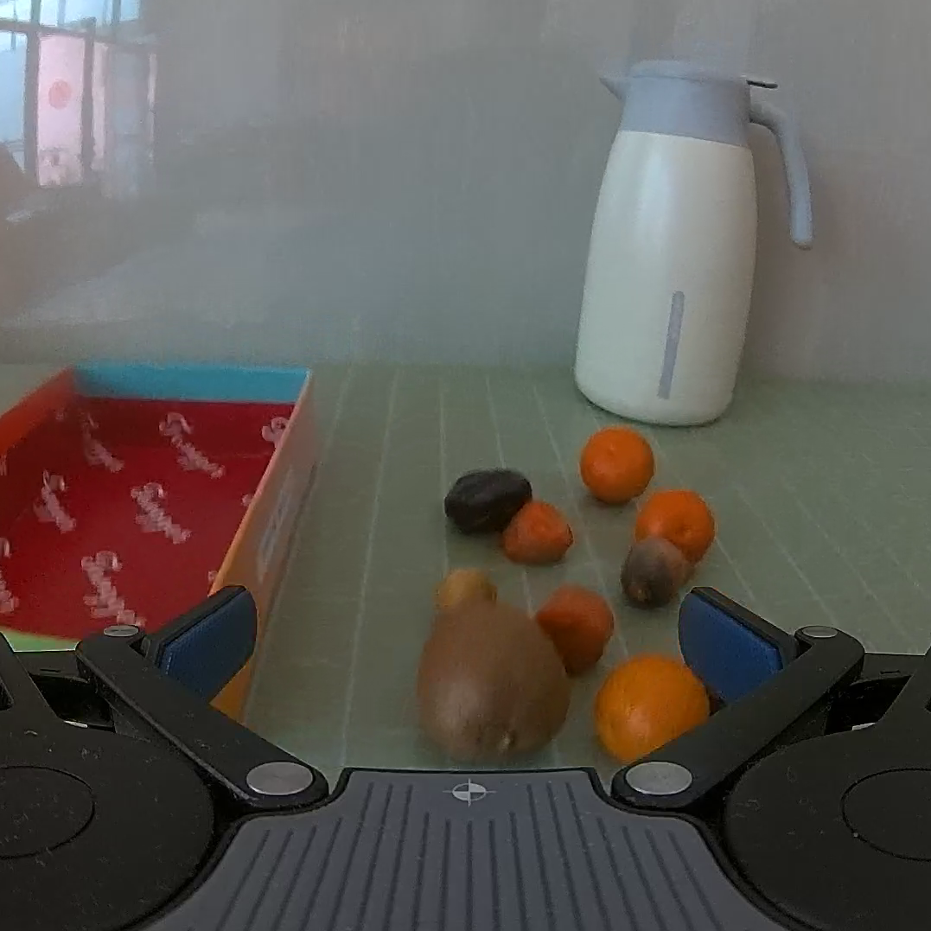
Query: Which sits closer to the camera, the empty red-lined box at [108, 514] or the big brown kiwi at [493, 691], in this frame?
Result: the big brown kiwi
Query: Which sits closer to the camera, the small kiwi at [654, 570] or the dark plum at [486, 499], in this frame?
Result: the small kiwi
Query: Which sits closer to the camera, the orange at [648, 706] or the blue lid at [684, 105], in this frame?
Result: the orange
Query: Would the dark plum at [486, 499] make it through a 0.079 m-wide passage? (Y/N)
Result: Y
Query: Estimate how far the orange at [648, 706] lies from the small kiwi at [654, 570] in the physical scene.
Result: 0.089 m
